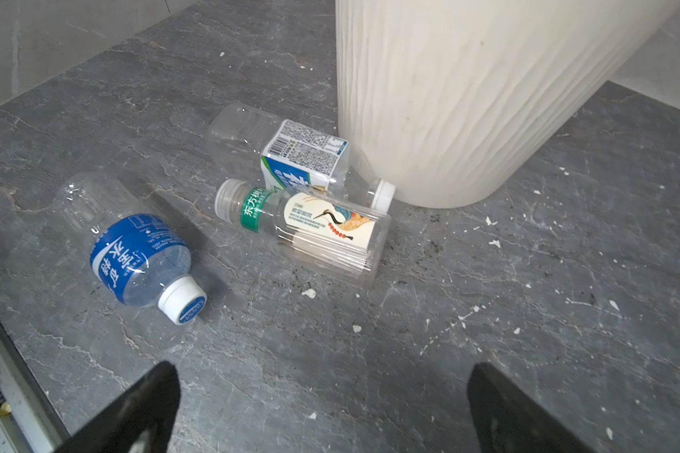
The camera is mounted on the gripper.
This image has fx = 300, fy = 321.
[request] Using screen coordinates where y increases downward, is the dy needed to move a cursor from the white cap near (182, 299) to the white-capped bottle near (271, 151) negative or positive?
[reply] negative
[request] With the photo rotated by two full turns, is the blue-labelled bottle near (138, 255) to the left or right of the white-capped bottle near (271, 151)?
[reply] left
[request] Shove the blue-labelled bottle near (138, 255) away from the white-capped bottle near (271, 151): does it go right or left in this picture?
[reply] left
